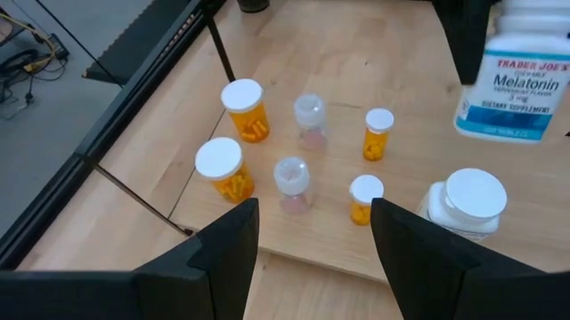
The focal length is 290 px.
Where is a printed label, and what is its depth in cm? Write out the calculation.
Position in the image: (509, 105)
Edge pixels: (508, 137), (517, 52)
Span in pixels = sqrt((517 - 508)^2 + (137 - 52)^2) = 85 px
Actual span ≈ 5.2 cm
Distance from the camera = focal length * actual span / span in pixels = 290 * 5.2 / 85 = 17.7 cm
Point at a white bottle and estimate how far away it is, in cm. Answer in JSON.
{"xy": [464, 203], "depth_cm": 19.9}
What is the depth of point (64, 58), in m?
2.095
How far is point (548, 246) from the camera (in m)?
0.251
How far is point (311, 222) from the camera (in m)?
0.293
